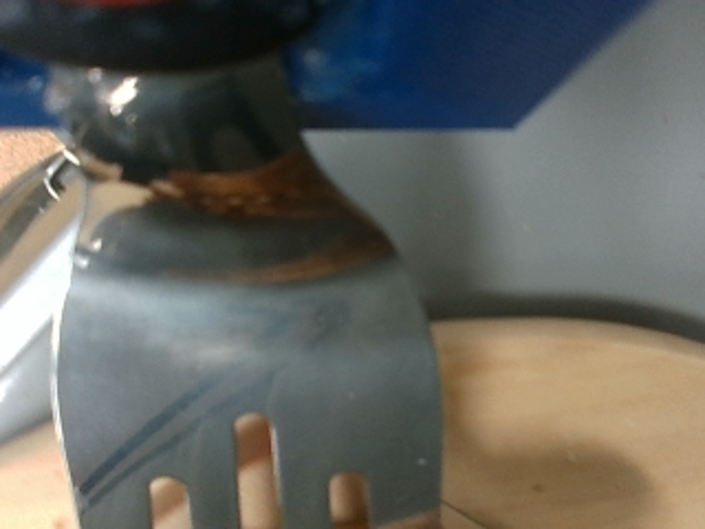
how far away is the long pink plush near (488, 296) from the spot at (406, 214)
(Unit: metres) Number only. not visible
What's the camera depth reading for the spot at (620, 80) (metres)? Number only. 0.114
Say the depth of the metal spatula near (239, 353). (Unit: metres) Number only. 0.080
What's the depth to the spot at (593, 497) (metres)? Number only. 0.121
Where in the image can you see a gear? gear not visible
